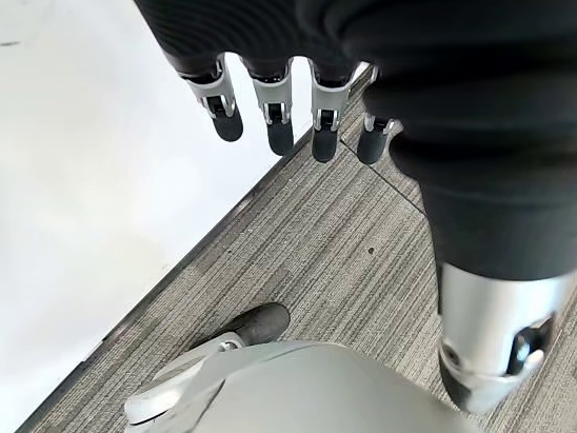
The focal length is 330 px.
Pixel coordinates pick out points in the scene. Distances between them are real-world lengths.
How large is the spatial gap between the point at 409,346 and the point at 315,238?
244 millimetres

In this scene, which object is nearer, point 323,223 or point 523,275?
point 523,275

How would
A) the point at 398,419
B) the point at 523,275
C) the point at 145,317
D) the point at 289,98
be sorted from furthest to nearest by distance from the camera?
the point at 145,317
the point at 289,98
the point at 398,419
the point at 523,275

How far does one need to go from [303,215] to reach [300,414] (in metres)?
0.487

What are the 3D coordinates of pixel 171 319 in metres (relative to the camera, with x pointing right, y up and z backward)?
(-0.181, -0.160, -0.508)

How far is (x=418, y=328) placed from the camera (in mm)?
557

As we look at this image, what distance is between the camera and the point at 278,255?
55.0 centimetres

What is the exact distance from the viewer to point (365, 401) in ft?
0.296

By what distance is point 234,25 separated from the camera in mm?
64

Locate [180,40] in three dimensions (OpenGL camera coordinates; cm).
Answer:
(-2.3, 3.7, -7.4)

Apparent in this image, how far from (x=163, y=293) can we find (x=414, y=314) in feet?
1.375

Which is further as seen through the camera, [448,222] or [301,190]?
[301,190]

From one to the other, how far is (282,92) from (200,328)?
459 millimetres

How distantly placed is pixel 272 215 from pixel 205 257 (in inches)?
5.08

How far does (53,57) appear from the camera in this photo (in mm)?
143

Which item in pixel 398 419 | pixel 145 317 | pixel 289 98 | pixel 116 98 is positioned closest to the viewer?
pixel 398 419

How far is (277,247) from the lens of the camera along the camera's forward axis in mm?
552

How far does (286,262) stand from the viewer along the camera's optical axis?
0.549 m

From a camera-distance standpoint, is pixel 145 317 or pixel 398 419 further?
pixel 145 317

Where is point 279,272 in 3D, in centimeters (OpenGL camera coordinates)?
(-1.5, -9.3, -54.4)

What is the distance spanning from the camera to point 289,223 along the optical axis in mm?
564

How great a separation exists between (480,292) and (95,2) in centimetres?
16.9

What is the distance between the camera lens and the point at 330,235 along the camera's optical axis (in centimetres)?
57.2
